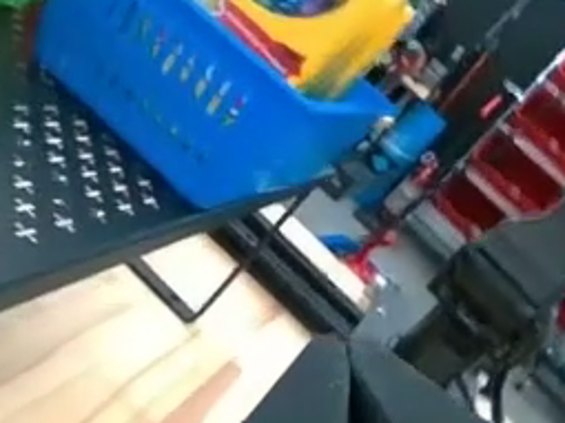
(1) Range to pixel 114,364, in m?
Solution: The distance from the camera to pixel 114,364 is 0.385 metres.
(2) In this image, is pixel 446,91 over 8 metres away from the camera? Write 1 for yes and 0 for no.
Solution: 0
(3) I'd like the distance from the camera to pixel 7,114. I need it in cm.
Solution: Seen from the camera, pixel 7,114 lies at a depth of 22.0 centimetres.
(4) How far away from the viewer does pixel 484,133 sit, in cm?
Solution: The estimated depth of pixel 484,133 from the camera is 383.6 centimetres.
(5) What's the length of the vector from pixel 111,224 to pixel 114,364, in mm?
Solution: A string stretched from pixel 111,224 to pixel 114,364 would measure 197 millimetres.
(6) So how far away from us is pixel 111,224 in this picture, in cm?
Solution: Measured from the camera, pixel 111,224 is 20.9 centimetres away.
